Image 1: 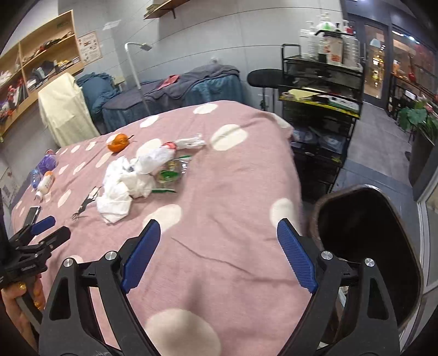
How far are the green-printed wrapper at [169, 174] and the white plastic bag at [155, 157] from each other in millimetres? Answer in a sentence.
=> From the green-printed wrapper at [169, 174] to the white plastic bag at [155, 157] it is 55 millimeters.
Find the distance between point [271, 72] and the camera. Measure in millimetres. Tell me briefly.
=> The scene depth at point [271, 72] is 866 millimeters.
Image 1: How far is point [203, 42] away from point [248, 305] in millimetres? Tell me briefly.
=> Going straight from point [203, 42] to point [248, 305] covers 1642 millimeters.
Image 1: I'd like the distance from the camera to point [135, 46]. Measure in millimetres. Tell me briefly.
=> From the lens, point [135, 46] is about 1577 millimeters away.
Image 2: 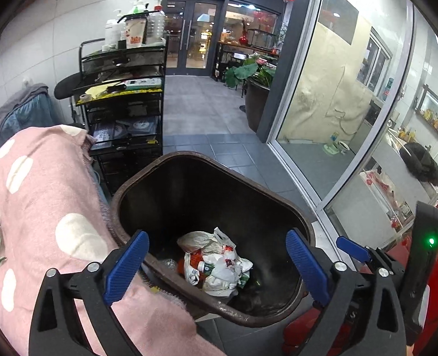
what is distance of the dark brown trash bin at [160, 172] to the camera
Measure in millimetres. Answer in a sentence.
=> The range from the camera to the dark brown trash bin at [160, 172] is 303 millimeters.
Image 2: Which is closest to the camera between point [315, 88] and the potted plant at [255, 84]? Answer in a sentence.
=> Measured from the camera, the closer of point [315, 88] and the potted plant at [255, 84] is point [315, 88].
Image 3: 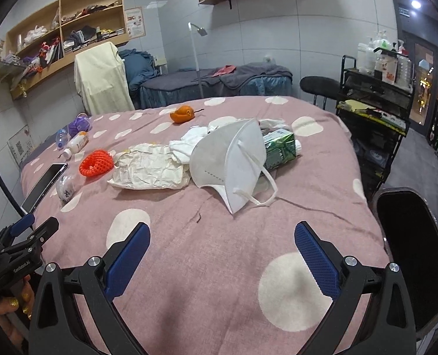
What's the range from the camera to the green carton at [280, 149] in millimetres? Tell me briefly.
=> The depth of the green carton at [280, 149] is 263 millimeters.
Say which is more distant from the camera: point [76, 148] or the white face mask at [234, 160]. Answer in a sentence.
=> Comparing how far point [76, 148] and the white face mask at [234, 160] are from the camera, the farther is point [76, 148].
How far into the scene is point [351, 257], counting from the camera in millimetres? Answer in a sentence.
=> Seen from the camera, point [351, 257] lies at a depth of 62 millimeters.
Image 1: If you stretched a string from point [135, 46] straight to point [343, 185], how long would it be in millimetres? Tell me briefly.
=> Between point [135, 46] and point [343, 185], the distance is 2845 millimeters.
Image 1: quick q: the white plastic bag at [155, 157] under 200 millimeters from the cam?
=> nope
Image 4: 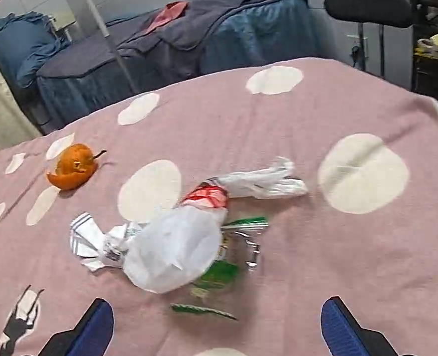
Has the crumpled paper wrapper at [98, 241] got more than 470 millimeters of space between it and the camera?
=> nope
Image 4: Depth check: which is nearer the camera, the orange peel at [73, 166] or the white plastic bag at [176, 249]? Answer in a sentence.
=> Comparing how far the orange peel at [73, 166] and the white plastic bag at [176, 249] are from the camera, the nearer is the white plastic bag.
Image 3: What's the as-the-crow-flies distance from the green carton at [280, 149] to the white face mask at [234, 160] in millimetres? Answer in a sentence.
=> As the crow flies, the green carton at [280, 149] to the white face mask at [234, 160] is 106 millimeters.
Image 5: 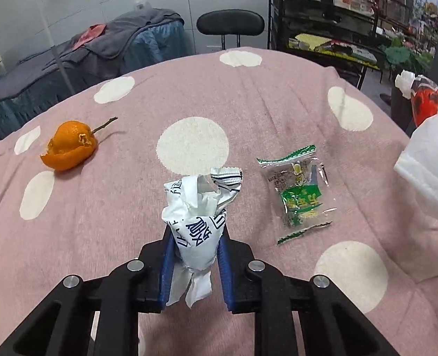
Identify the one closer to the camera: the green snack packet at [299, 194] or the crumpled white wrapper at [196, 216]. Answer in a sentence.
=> Checking the green snack packet at [299, 194] against the crumpled white wrapper at [196, 216], the one with less depth is the crumpled white wrapper.
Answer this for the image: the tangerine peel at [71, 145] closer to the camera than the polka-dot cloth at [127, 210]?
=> nope
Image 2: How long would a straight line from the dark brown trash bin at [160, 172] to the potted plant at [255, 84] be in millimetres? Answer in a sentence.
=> A straight line from the dark brown trash bin at [160, 172] to the potted plant at [255, 84] would be 1752 millimeters long.
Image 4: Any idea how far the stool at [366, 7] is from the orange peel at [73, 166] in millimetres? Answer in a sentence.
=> The real-world distance between the stool at [366, 7] and the orange peel at [73, 166] is approximately 920 millimeters.
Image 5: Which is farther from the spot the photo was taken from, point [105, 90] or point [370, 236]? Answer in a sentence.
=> When point [105, 90] and point [370, 236] are compared by camera distance, the farther is point [105, 90].
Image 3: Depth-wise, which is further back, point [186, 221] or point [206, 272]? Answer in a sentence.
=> Between point [186, 221] and point [206, 272], the greater distance from the camera belongs to point [186, 221].
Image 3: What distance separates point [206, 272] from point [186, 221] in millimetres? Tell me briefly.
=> The distance separating point [206, 272] and point [186, 221] is roughly 72 millimeters.
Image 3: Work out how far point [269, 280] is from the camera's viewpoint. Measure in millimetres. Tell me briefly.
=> The image puts point [269, 280] at a depth of 122 millimeters.
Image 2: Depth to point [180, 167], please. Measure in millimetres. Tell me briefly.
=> The z-distance from the camera to point [180, 167] is 332 millimeters.
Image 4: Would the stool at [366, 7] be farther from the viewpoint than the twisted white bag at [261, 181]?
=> yep
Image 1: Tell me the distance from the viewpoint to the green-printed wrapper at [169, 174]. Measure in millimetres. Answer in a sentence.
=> The green-printed wrapper at [169, 174] is at a depth of 307 millimeters.
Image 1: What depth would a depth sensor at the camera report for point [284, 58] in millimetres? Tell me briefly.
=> The scene depth at point [284, 58] is 524 millimeters.
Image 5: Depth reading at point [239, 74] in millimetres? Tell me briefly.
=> Looking through the camera, point [239, 74] is about 265 millimeters away.
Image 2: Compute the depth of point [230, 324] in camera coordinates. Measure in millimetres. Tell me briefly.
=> The z-distance from the camera to point [230, 324] is 592 millimeters.
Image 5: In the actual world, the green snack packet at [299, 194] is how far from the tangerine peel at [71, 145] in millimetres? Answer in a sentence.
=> A straight line from the green snack packet at [299, 194] to the tangerine peel at [71, 145] would be 238 millimeters long.
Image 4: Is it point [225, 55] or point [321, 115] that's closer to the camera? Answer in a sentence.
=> Comparing point [225, 55] and point [321, 115], the smaller distance from the camera belongs to point [321, 115].
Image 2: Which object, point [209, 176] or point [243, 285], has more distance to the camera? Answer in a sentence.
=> Of the two, point [209, 176] and point [243, 285], the farther is point [243, 285].
